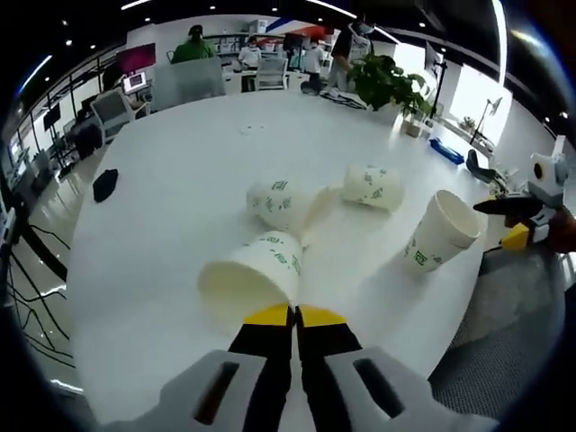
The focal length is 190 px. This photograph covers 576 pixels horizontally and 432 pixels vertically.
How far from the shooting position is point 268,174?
32.3cm

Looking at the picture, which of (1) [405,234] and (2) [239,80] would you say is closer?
(1) [405,234]

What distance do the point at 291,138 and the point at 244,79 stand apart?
8.589ft

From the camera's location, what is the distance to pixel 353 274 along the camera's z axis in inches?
8.20

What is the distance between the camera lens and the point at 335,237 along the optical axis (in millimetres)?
244

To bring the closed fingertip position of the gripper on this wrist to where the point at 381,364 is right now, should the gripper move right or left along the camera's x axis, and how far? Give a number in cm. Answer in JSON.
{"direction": "right", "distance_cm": 3.3}

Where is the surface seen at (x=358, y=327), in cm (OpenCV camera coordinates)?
(6.8, 11.5, 16.6)

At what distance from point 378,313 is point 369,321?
1.5 centimetres

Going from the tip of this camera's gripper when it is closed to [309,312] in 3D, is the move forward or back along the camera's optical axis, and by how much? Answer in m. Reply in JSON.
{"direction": "back", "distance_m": 0.028}

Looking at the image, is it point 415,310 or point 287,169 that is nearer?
point 415,310

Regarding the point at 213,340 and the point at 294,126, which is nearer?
the point at 213,340

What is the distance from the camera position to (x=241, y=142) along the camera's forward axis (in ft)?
1.319

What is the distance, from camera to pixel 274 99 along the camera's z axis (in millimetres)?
720

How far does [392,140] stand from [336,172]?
0.354 meters

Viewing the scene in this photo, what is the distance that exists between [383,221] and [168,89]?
50.14 inches

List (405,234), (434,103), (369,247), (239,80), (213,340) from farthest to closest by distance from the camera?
(239,80) → (434,103) → (405,234) → (369,247) → (213,340)

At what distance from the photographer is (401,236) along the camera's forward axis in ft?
0.837

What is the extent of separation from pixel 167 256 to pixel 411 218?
377 mm

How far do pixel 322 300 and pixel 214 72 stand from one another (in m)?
1.333

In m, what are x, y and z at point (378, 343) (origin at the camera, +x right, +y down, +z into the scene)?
(0.090, 0.133, 0.152)

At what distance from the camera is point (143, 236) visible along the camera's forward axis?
20.8 centimetres

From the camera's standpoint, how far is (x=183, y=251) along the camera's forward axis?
205 mm

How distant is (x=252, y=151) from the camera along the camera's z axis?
1.233 ft

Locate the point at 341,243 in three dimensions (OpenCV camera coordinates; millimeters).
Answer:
(62, 35, 238)

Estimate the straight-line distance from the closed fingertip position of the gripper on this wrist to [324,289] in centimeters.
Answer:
8.4

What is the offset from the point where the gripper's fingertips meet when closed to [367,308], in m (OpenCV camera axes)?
(0.085, 0.051, 0.056)

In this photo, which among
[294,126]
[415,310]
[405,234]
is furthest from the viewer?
[294,126]
